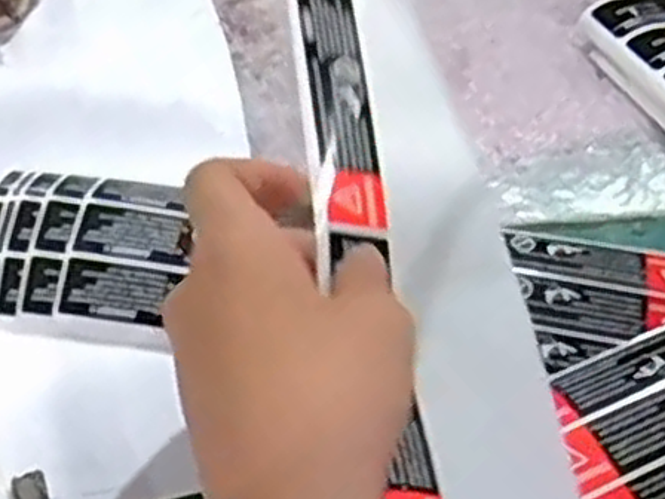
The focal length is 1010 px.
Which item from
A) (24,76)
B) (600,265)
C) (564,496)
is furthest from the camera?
(24,76)

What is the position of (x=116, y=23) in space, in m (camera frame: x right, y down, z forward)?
(-0.105, -0.111, 0.517)

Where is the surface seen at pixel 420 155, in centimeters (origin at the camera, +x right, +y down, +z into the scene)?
(3.3, -3.5, 38.0)

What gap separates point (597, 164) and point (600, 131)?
0.062ft

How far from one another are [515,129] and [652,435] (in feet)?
0.556

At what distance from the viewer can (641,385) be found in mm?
339

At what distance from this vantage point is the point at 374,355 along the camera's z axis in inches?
10.69

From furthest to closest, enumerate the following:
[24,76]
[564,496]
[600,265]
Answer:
[24,76]
[600,265]
[564,496]

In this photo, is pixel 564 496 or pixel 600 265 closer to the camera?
pixel 564 496

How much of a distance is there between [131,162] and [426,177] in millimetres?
133

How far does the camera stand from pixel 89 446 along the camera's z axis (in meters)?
0.359

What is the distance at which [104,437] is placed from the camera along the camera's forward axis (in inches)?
14.24

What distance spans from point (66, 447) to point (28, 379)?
34mm

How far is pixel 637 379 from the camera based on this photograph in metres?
0.341

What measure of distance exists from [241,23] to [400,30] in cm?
12.1

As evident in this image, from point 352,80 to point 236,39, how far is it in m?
0.135

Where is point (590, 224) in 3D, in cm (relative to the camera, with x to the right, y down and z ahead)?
(10.9, -1.0, 42.1)

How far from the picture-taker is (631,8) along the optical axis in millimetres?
493

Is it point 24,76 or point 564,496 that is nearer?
point 564,496

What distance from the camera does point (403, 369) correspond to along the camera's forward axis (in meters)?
0.273

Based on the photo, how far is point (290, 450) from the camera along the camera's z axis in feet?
0.836

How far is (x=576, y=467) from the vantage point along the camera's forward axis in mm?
320
